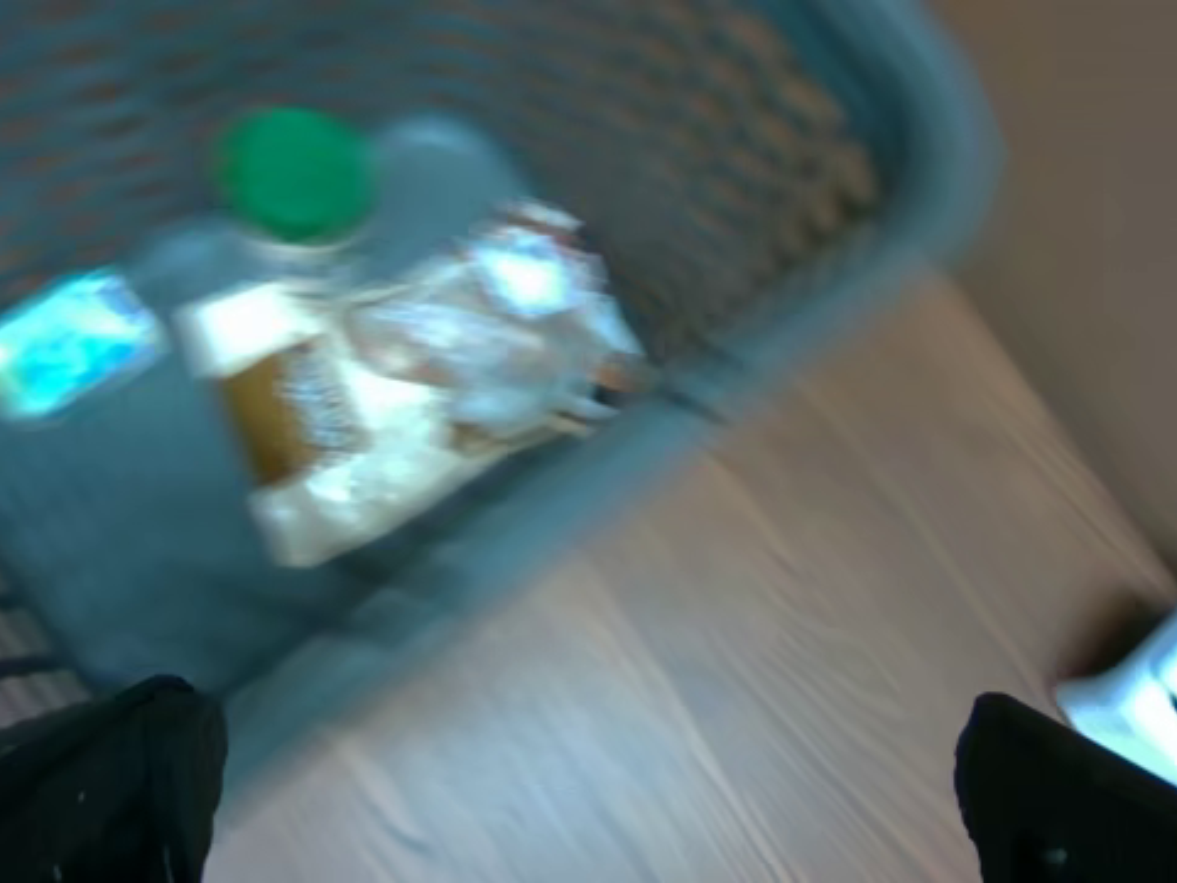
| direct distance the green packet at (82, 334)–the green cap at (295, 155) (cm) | 14.2 |
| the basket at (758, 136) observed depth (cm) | 35.1 |
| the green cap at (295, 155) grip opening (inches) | 2.8 |
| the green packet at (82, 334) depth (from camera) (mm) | 399 |
